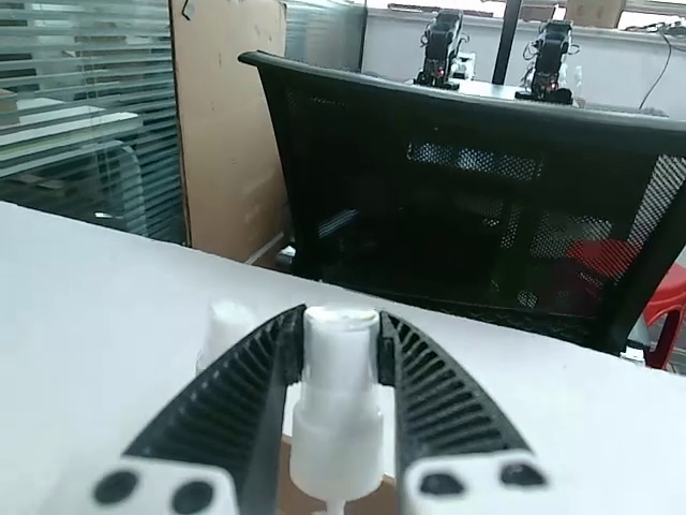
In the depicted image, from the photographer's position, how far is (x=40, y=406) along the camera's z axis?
0.31 meters

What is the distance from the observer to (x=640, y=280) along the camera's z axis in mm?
571

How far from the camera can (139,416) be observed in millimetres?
317

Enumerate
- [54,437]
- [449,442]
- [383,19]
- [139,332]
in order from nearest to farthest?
1. [449,442]
2. [54,437]
3. [139,332]
4. [383,19]

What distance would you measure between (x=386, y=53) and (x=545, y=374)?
2000mm

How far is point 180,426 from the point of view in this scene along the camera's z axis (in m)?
0.09

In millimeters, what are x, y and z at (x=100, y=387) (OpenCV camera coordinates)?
(-173, 90, 335)

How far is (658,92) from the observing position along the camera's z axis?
175.3 centimetres

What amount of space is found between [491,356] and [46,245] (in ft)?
1.50

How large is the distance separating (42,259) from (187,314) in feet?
0.57

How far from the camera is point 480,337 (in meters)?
0.44

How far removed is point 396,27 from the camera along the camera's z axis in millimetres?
2104

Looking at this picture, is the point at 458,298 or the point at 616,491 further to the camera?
the point at 458,298

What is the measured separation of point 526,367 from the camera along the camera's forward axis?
0.41 meters

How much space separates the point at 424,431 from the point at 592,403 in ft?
1.14

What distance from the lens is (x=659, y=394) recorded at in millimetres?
397

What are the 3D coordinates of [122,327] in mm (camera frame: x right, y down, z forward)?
(-188, 57, 398)

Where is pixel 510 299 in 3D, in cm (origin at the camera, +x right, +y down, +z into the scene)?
(21.2, 5.6, 64.3)

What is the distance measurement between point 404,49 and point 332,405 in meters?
2.22

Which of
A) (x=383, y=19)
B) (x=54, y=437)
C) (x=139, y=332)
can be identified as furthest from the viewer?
(x=383, y=19)

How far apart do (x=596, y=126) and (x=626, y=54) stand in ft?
5.33

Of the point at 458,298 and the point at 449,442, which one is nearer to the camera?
the point at 449,442
